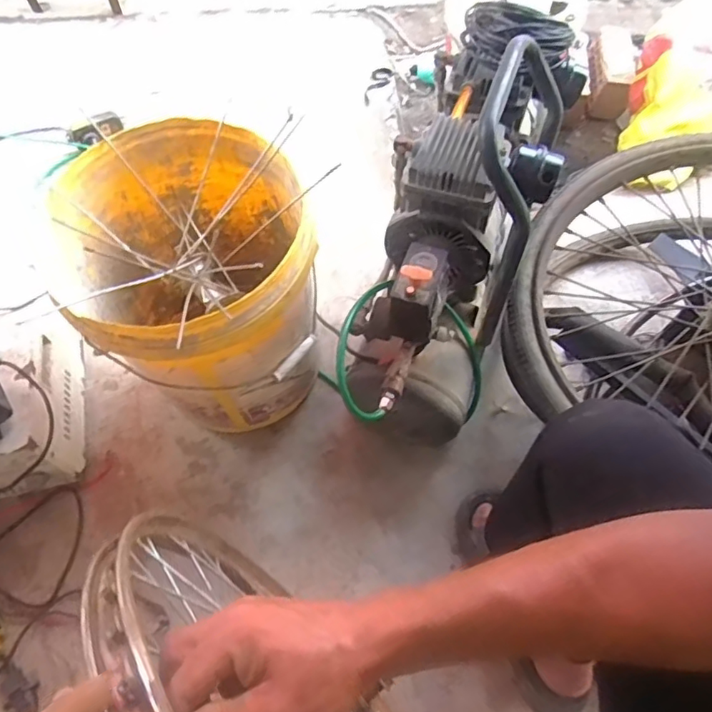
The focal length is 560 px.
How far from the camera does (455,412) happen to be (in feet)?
2.46

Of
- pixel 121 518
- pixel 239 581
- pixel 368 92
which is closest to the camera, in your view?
pixel 239 581

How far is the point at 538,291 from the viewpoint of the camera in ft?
2.55

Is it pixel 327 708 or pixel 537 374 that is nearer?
pixel 327 708

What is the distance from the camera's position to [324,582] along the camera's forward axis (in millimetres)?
802

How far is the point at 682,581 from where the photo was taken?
30.3cm

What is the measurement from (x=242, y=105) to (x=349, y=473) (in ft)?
3.25

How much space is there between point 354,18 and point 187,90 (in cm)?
62.2

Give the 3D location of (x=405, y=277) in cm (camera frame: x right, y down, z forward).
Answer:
(5.2, -8.3, 58.9)

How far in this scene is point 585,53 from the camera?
1551mm

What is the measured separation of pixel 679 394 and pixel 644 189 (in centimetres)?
31.4

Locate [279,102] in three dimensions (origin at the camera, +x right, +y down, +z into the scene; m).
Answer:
(-0.192, -0.633, 1.405)

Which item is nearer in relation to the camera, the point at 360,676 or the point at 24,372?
the point at 360,676

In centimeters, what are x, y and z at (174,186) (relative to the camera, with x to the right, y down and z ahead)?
(-25.4, -23.6, 78.4)

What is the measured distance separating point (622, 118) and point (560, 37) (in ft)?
3.18

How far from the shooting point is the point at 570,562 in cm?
32.4

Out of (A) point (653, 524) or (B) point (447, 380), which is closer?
(A) point (653, 524)

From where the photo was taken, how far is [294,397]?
874 mm

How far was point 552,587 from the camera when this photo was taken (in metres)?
0.32

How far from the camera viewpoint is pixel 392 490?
86.6 centimetres

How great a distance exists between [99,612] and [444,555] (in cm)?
54.8

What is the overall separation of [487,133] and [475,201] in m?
0.09

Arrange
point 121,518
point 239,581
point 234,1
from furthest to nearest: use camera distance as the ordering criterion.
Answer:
point 234,1, point 121,518, point 239,581
